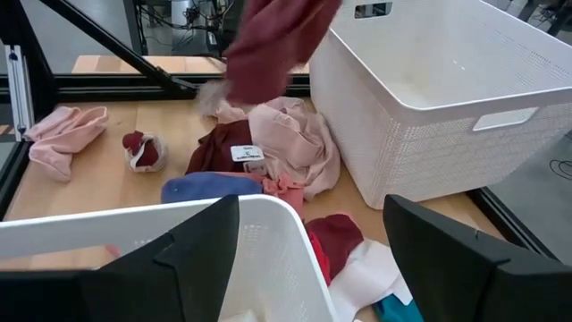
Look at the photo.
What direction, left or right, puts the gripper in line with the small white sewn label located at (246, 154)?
left

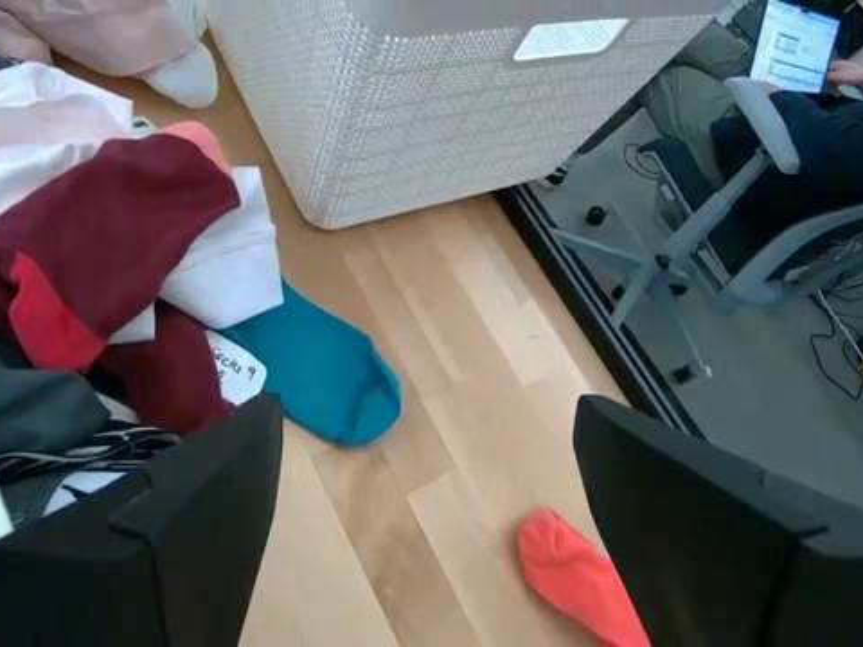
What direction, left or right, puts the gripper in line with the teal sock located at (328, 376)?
left

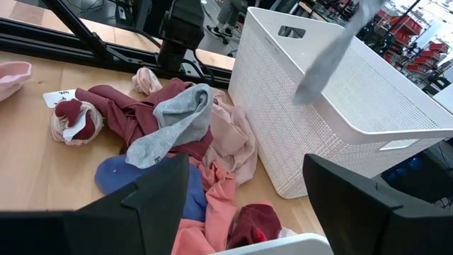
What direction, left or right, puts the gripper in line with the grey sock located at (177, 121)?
left

